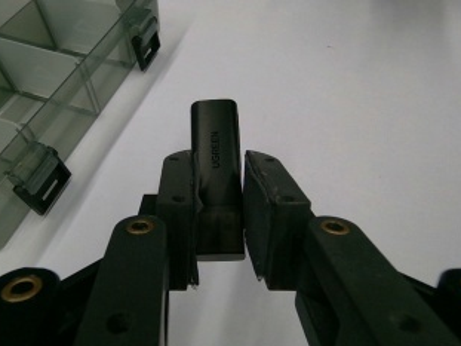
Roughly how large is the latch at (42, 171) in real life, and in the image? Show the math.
Physical size ~ 2.5 cm
Edge pixels: (21, 198), (56, 156)
Size in pixels = sqrt((56 - 21)**2 + (198 - 156)**2) = 55 px
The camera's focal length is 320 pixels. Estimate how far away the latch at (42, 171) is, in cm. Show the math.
Depth = focal length * physical size / size in pixels = 320 * 2.5 / 55 = 14.5 cm
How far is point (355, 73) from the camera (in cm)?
22.2
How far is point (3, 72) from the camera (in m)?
0.196
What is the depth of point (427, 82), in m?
0.216
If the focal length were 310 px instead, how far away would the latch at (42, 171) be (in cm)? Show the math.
Depth = focal length * physical size / size in pixels = 310 * 2.5 / 55 = 14.1 cm
